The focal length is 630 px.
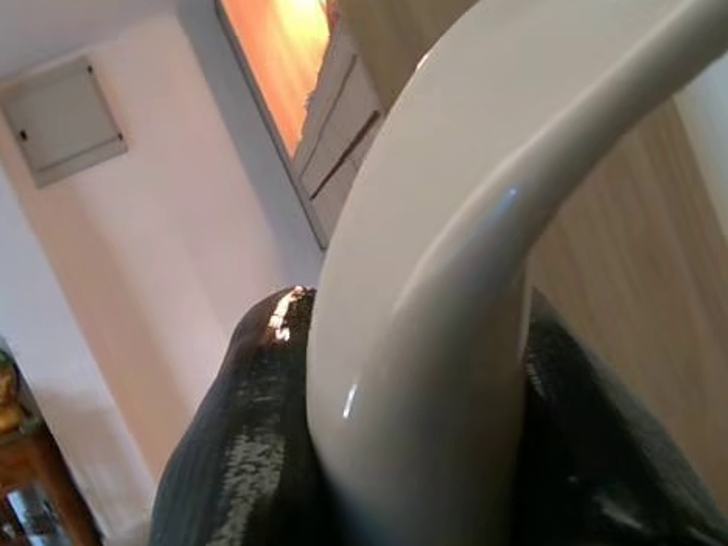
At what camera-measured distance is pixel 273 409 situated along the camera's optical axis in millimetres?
62

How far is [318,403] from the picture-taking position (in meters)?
0.059

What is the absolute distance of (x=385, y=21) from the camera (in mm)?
954

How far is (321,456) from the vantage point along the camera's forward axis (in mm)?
60

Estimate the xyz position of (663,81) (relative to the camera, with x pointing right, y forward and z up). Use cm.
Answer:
(2.5, 5.6, 1.6)

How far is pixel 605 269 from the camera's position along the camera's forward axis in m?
0.983

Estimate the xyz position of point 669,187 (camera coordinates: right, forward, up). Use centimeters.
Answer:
(45.8, 99.3, 12.7)

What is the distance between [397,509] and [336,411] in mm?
11

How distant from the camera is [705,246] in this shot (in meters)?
1.006

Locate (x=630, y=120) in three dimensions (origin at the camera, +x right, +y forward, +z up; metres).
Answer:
(0.023, 0.058, 0.013)

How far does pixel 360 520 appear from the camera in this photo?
0.195 feet

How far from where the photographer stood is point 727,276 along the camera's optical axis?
3.328 ft

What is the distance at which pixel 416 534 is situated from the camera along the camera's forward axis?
5.9cm
